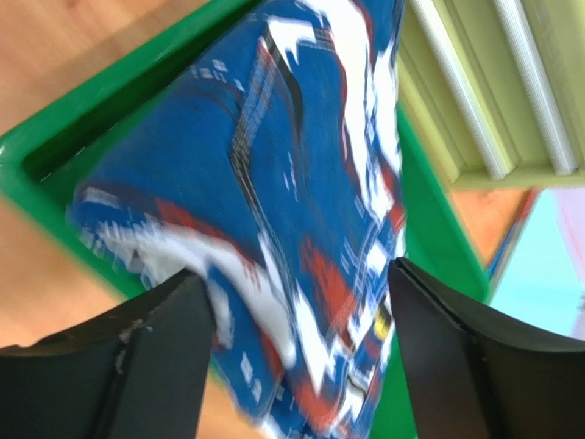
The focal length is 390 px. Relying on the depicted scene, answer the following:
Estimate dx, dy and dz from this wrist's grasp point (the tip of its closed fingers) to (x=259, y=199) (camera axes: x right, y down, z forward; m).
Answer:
(-0.017, -0.024, 0.006)

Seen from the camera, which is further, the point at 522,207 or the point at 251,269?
the point at 522,207

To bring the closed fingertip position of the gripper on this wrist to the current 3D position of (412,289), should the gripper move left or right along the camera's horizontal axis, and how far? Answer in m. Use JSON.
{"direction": "right", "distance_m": 0.030}

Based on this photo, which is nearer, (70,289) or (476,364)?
(476,364)

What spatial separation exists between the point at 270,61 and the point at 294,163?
4.9 centimetres

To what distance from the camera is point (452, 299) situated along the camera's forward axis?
0.312 feet

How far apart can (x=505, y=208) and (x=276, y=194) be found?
0.496 m

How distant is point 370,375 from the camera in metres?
0.260

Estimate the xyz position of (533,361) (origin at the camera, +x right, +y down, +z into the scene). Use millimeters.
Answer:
(32, 19, 51)

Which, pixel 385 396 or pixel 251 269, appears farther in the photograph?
pixel 385 396

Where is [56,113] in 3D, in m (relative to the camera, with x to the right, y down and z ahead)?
(-0.107, -0.048, 0.180)

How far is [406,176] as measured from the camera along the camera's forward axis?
36.7cm

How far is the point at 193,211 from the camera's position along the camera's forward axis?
137 millimetres

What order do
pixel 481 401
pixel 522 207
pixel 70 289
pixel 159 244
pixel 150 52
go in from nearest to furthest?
pixel 481 401
pixel 159 244
pixel 150 52
pixel 70 289
pixel 522 207

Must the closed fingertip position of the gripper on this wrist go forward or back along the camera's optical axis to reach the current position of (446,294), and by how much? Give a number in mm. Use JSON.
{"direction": "back", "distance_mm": 50}

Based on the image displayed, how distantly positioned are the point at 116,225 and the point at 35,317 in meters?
0.142

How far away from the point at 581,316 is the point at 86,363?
910 millimetres

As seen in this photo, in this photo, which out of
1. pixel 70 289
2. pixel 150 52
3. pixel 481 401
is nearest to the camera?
pixel 481 401

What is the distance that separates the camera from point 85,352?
61mm

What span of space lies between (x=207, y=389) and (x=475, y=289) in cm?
29.6

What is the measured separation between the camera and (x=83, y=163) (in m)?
0.239

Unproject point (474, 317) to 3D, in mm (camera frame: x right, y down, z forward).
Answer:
(39, 21, 83)

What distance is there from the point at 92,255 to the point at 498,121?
1.191 ft

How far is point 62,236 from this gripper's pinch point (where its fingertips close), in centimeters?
11.5

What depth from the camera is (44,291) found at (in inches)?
9.16

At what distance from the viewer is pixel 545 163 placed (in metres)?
0.377

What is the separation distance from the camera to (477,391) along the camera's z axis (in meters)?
0.069
